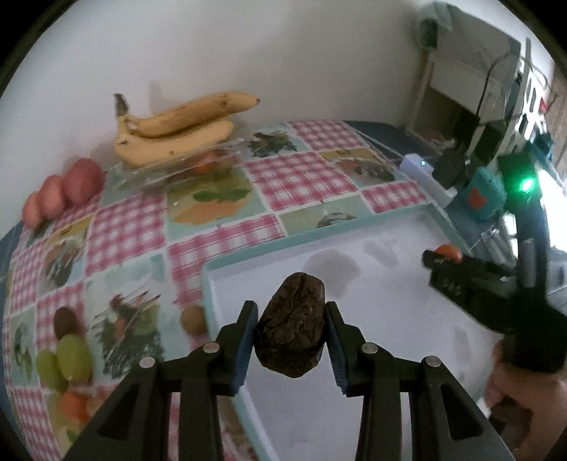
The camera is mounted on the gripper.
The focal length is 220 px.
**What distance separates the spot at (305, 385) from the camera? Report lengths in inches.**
About 5.9 in

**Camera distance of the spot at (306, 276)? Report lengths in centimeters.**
About 11.9 cm

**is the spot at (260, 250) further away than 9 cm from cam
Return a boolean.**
True

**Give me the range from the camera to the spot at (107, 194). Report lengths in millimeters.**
About 260 mm

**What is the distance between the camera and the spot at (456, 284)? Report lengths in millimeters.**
About 104 mm

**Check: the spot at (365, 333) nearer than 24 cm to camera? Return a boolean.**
True

